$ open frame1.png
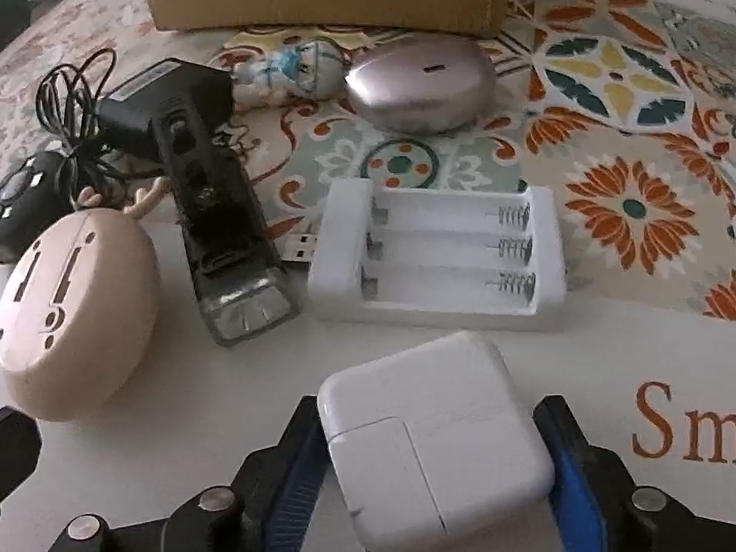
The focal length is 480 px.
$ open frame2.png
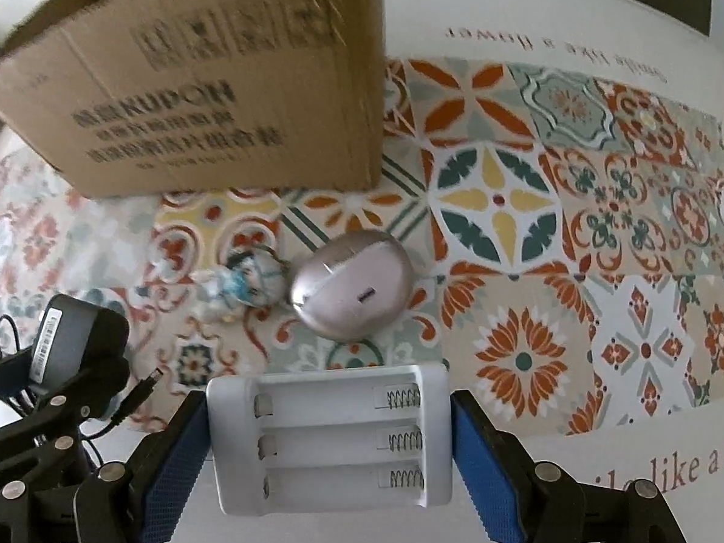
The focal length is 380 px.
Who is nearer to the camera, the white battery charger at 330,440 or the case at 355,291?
white battery charger
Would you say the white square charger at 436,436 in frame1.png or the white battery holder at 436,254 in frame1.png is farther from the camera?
white battery holder
